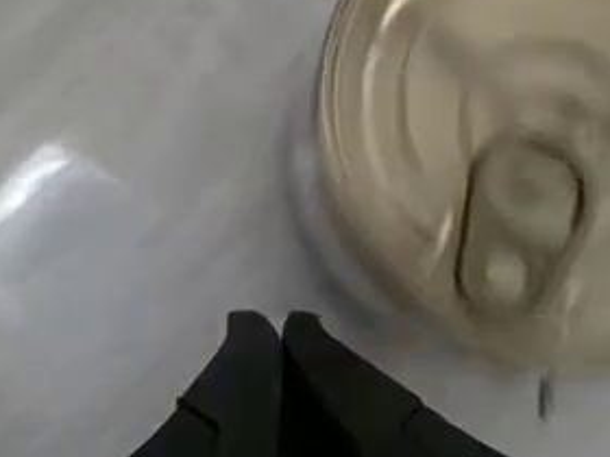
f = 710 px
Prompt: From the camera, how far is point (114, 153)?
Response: 155 mm

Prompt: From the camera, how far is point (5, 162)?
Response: 148 mm

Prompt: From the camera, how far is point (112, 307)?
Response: 150 mm

